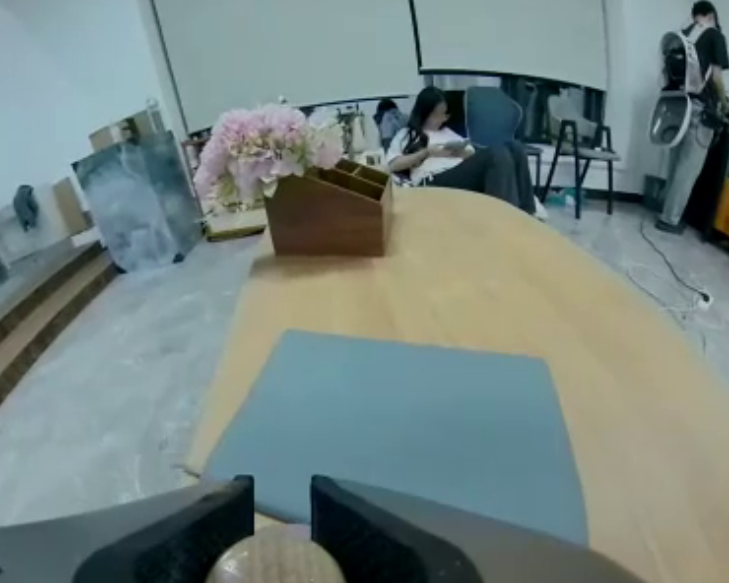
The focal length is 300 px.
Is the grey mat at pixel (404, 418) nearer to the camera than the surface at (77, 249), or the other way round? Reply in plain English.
In the comparison between the surface at (77, 249) and the grey mat at pixel (404, 418), the closer to the camera is the grey mat at pixel (404, 418).
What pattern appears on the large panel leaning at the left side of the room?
Cloudy, mottled white patches
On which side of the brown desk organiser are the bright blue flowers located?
The flowers are on the left side of the organiser, but they are pink and cream rather than bright blue.
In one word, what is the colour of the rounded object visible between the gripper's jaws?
Beige
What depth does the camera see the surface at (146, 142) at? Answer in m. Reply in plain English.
The camera is separated from the surface at (146, 142) by 1.36 meters.
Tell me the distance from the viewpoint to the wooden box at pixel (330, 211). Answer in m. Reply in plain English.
The wooden box at pixel (330, 211) is at a depth of 0.38 meters.
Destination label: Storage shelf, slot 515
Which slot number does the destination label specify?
Slot 515
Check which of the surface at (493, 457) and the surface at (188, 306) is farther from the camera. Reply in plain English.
Comparing the surface at (188, 306) and the surface at (493, 457), the more distant object is the surface at (188, 306).
